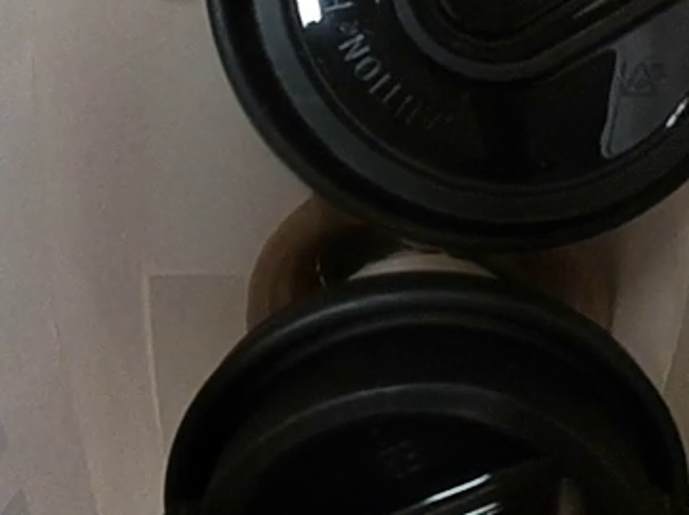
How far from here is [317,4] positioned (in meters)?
0.119

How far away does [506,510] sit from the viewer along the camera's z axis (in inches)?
3.21

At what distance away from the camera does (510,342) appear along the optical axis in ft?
0.290

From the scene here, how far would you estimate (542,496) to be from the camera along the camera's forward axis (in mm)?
81

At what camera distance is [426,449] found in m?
0.082

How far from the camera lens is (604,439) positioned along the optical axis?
3.10 inches

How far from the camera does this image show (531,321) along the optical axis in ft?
0.290

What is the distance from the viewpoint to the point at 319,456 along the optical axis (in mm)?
83

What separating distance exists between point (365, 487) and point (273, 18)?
0.086 metres

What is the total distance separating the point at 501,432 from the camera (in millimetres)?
78

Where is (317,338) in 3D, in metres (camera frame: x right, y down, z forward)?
(-0.004, 0.011, 0.091)

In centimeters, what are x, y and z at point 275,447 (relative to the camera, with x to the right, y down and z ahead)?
(-0.9, 2.4, 8.1)

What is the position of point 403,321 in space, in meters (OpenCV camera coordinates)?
(0.008, 0.009, 0.090)
